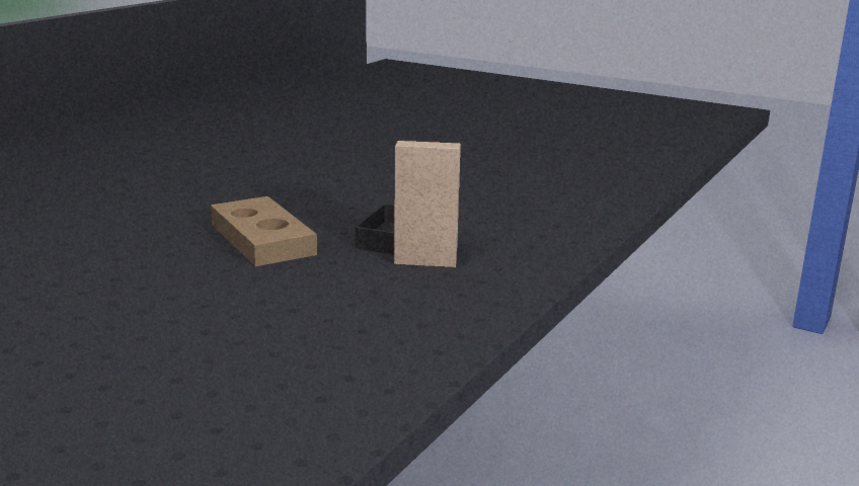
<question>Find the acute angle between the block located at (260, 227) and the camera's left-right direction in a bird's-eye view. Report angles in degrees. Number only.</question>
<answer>60</answer>
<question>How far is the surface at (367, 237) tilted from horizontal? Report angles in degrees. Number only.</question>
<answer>90</answer>
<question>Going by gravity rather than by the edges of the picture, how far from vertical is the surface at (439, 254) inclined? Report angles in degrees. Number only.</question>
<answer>0</answer>
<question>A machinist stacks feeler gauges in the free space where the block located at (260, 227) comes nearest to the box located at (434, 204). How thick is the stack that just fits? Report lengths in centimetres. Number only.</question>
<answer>8.4</answer>
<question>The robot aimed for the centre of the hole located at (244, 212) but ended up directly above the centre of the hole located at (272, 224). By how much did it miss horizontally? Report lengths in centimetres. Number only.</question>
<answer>5.0</answer>
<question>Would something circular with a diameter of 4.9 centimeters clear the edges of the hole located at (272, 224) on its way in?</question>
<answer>no</answer>
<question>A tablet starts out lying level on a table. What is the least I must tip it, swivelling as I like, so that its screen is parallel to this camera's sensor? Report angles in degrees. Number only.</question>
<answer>69</answer>
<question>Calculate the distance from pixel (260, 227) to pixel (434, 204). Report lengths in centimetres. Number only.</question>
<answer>20.2</answer>
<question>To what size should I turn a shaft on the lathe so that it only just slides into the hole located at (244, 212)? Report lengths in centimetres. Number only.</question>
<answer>3.0</answer>
